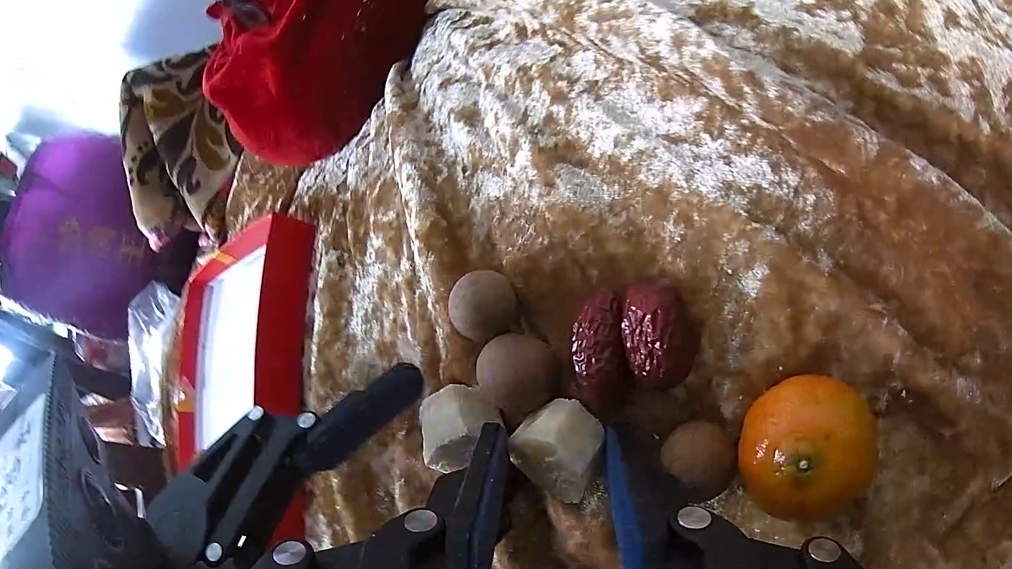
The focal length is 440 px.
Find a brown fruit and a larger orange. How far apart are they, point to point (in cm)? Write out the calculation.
Brown fruit: pixel (658, 332), depth: about 10.5 cm
Larger orange: pixel (806, 449), depth: about 7.7 cm
Difference in the image plane: about 3.5 cm
Depth difference = 10.5 - 7.7 = 2.8 cm
Total distance = sqrt(difference in the image plane^2 + depth difference^2) = sqrt(3.5^2 + 2.8^2) = 4.5 cm
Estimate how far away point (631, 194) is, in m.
0.119
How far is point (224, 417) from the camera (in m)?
0.289
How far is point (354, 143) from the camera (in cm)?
21.4
